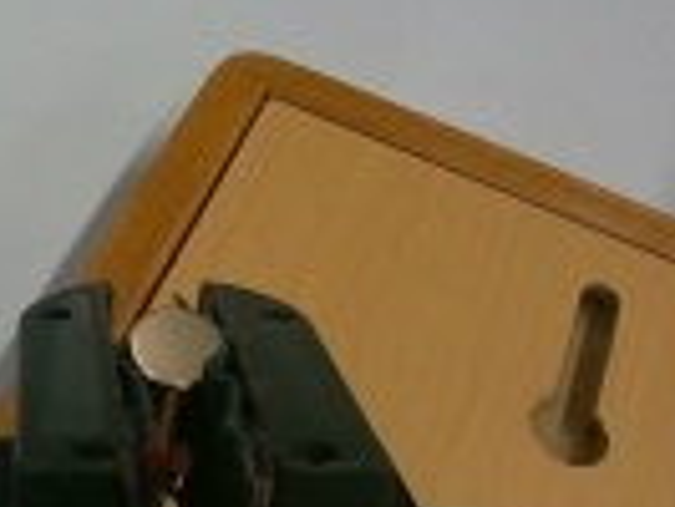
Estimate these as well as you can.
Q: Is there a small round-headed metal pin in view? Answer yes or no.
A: yes
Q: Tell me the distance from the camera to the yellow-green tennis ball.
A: can't see any yellow-green tennis ball
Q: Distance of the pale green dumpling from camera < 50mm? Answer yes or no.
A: no pale green dumpling visible
